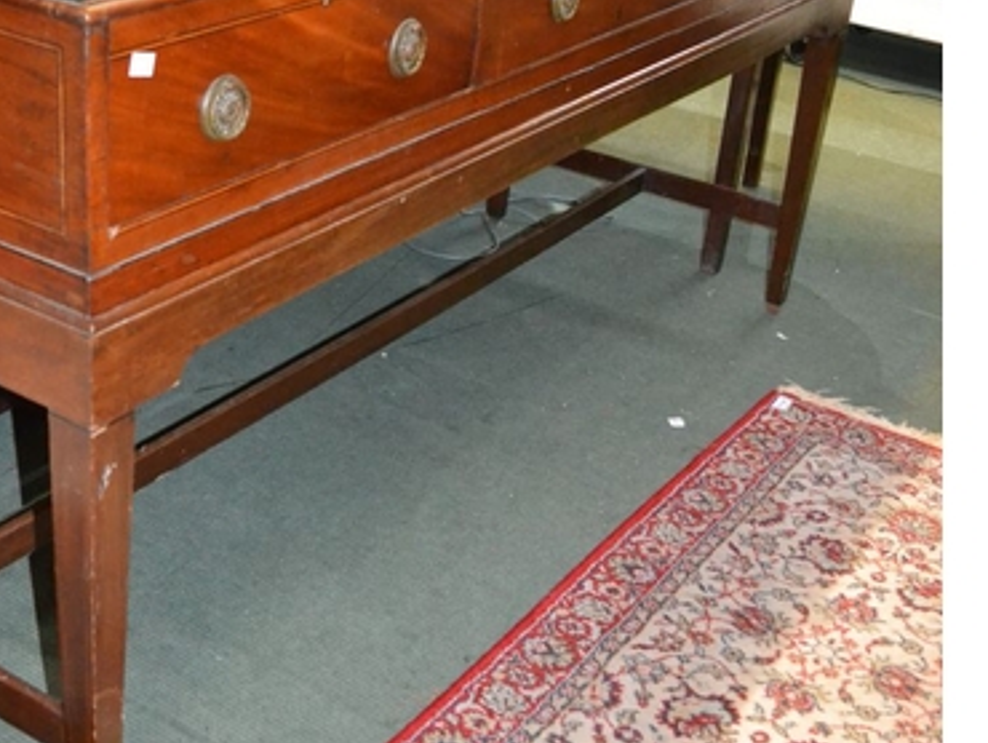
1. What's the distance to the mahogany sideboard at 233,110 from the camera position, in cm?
257.8 cm
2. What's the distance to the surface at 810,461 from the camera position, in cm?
403.2 cm
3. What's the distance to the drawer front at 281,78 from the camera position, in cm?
265.1 cm
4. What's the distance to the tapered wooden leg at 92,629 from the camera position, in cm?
271.0 cm
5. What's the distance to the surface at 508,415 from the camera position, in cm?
412.7 cm
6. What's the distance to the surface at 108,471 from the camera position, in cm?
260.9 cm
